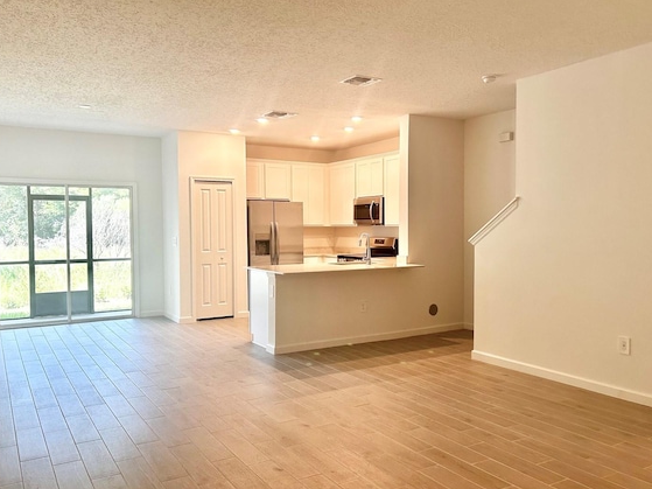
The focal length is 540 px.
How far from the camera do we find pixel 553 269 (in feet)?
14.9

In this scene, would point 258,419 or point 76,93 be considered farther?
point 76,93

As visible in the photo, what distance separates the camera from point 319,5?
315 cm

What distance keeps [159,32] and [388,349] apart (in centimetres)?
380

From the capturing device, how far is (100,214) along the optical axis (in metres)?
7.71

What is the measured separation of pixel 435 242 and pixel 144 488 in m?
4.70

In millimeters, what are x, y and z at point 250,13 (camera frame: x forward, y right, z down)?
(3294, -461, -1406)

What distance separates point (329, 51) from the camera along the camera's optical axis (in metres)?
4.01

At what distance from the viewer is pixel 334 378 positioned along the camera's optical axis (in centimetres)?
467

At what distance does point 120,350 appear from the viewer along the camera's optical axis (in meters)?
5.84

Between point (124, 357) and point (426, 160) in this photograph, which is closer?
point (124, 357)

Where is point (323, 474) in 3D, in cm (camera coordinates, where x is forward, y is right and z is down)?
(287, -1, 121)

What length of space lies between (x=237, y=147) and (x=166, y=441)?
520cm

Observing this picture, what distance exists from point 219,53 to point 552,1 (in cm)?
232

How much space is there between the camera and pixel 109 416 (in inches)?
150

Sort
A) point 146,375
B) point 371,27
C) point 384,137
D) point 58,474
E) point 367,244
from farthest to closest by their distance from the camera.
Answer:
point 384,137 → point 367,244 → point 146,375 → point 371,27 → point 58,474

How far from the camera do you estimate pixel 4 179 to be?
23.2 feet

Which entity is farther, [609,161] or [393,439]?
[609,161]

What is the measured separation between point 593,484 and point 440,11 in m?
2.73

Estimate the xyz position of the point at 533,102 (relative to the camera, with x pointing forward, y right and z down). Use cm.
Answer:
(470, 182, -125)

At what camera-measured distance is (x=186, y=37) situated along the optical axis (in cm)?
373

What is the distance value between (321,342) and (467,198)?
263 centimetres

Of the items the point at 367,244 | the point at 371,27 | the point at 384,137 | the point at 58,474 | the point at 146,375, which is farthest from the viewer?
the point at 384,137
